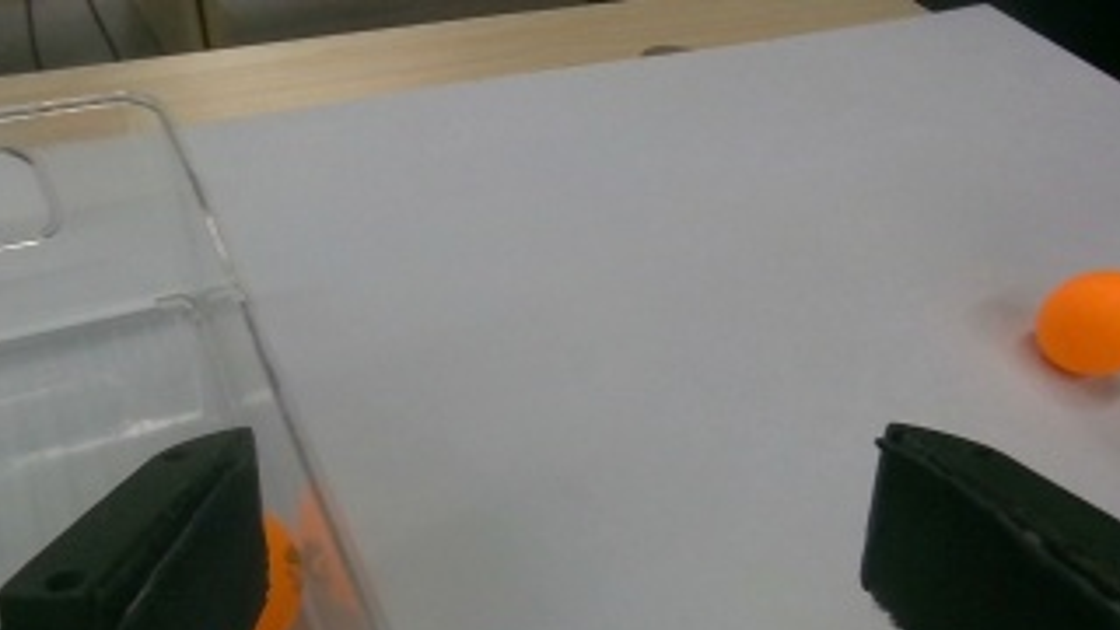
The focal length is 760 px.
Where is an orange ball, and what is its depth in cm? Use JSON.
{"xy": [1104, 313], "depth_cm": 27.7}
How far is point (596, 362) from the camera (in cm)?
27.1
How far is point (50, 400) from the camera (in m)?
0.232
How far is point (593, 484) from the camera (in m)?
0.239
